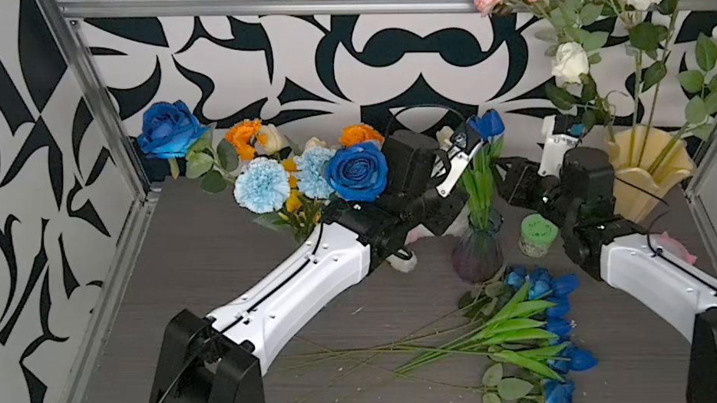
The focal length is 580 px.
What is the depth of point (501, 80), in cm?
109.7
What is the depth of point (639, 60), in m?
0.938
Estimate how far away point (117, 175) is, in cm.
119.8
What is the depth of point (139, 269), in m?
1.095
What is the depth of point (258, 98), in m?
1.110
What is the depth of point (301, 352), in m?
0.963
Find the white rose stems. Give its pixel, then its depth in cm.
(629, 2), 89.5 cm
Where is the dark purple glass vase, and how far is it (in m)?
(478, 256), 1.033 m
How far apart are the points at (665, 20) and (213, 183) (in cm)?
75.2
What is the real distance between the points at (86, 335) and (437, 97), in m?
0.786
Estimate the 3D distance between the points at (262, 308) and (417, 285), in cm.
57.3
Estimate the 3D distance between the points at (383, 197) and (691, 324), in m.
0.346
